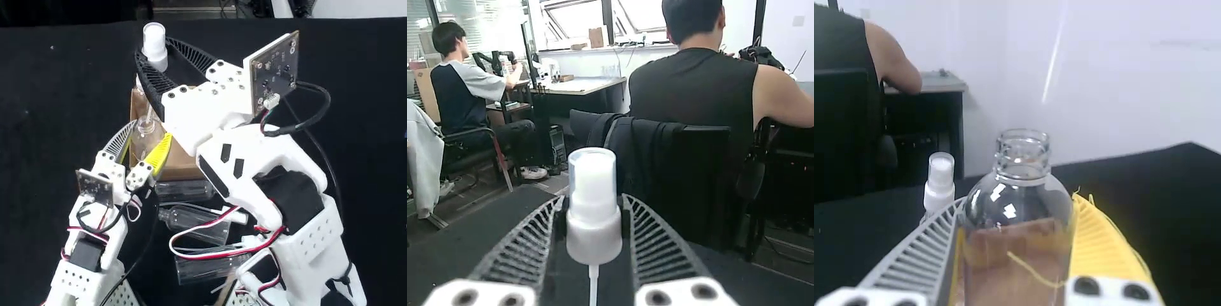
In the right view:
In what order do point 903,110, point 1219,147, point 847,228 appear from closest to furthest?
point 847,228 → point 1219,147 → point 903,110

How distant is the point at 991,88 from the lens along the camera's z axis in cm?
185.0

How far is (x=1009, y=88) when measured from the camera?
168.9cm

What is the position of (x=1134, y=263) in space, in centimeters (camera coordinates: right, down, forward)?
(3.8, 3.5, 8.9)

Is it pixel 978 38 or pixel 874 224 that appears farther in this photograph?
pixel 978 38

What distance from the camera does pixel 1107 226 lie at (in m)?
0.106

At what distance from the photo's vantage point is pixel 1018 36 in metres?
1.516

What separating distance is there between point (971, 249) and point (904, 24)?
1.842 metres

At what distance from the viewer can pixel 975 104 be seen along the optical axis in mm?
1871

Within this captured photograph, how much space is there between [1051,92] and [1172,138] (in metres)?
0.603

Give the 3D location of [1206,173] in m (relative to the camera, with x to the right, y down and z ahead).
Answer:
(0.373, 0.046, 0.551)

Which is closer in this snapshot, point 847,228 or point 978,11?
point 847,228

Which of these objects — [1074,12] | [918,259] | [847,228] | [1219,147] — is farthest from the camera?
[1074,12]

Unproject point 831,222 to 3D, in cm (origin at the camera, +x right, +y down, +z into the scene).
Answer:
(-23.4, 9.6, 38.0)

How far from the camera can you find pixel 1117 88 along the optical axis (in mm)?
947

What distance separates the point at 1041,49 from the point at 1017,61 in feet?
0.793

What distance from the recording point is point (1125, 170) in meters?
0.553

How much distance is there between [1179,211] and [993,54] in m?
1.568

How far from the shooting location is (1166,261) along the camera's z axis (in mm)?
332

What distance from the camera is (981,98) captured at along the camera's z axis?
1.863m

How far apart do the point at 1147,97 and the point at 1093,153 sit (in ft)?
0.988

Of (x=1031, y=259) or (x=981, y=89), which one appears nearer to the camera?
(x=1031, y=259)

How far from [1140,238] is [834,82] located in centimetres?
58.6
